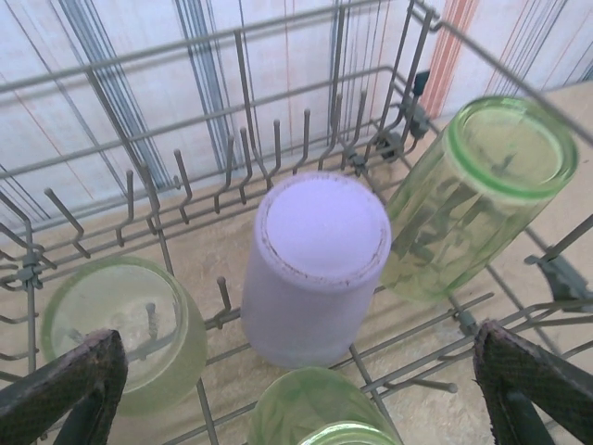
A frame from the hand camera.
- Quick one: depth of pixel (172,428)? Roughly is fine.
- approximately 26 centimetres
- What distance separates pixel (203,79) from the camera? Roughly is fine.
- approximately 34 centimetres
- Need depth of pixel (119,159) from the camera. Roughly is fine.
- approximately 38 centimetres
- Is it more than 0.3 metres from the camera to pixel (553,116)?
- nope
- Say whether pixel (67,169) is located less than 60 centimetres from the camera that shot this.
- yep
